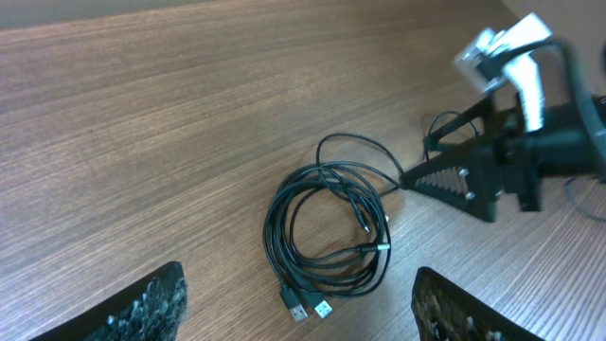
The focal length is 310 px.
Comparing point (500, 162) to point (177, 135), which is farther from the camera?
point (177, 135)

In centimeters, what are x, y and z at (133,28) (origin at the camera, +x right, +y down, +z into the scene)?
(-19.4, -16.4, 34.9)

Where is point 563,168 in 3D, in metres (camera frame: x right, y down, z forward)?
(0.189, -0.002, 0.220)

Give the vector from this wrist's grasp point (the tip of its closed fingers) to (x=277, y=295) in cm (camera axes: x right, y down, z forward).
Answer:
(-2.2, 7.7, 18.1)

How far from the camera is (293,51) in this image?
414mm

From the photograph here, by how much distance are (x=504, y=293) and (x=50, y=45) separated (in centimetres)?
56.2

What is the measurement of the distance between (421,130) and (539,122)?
206mm

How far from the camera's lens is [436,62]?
0.512 metres

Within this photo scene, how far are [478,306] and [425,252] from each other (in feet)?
0.987

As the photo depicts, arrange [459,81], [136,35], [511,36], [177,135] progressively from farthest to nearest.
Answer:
[459,81] > [136,35] > [177,135] > [511,36]

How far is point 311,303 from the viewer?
0.905 feet

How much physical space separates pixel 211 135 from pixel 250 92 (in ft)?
0.252

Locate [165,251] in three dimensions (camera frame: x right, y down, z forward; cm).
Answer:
(-11.8, 6.8, 26.2)

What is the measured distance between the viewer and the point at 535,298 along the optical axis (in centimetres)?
36.7

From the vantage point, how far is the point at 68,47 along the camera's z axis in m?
0.314

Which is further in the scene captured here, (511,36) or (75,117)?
(75,117)

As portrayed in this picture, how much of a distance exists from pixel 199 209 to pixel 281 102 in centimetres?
16.2

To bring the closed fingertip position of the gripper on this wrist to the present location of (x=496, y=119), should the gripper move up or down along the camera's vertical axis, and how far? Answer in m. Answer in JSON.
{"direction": "up", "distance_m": 0.074}

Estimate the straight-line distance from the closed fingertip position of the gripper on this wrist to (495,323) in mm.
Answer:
53

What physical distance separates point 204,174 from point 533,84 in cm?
28.8

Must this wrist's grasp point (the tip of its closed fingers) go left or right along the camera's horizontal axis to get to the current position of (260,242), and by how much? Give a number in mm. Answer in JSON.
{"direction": "left", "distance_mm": 39}

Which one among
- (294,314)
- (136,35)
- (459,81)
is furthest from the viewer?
(459,81)

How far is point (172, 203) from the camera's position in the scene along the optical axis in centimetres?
28.1

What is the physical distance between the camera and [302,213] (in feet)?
1.042

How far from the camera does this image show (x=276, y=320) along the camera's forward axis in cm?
26.6

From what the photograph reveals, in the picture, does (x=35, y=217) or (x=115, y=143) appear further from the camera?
(x=115, y=143)

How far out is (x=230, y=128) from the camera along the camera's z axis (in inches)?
13.13
